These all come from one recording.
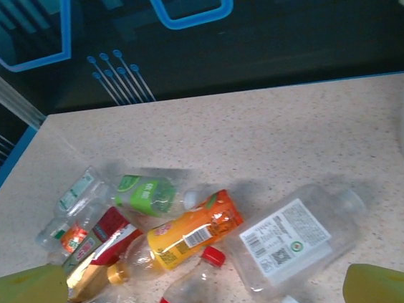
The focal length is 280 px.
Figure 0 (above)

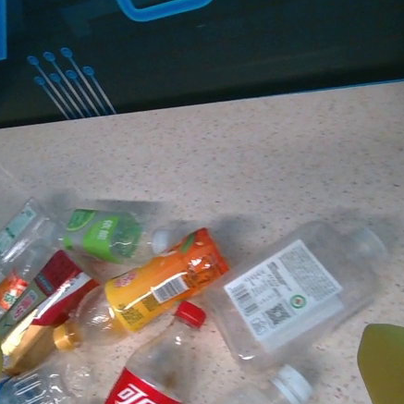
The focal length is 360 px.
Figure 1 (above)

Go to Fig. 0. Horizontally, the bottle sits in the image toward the right.
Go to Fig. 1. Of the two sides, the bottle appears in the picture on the right.
